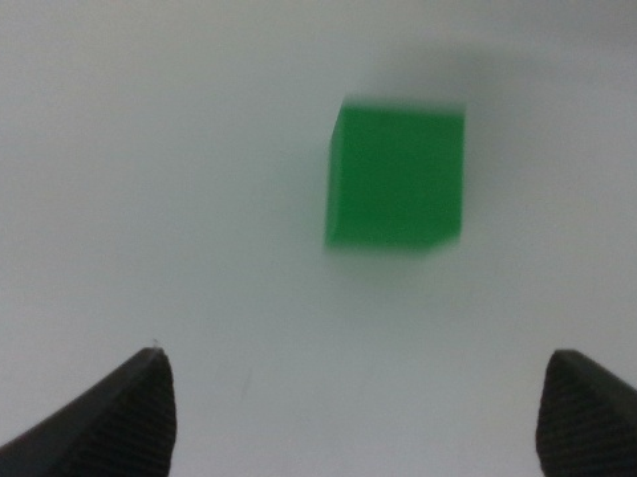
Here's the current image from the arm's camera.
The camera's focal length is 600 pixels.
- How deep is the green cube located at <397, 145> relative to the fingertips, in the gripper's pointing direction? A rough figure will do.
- ~13 centimetres
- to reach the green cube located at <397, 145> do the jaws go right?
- yes
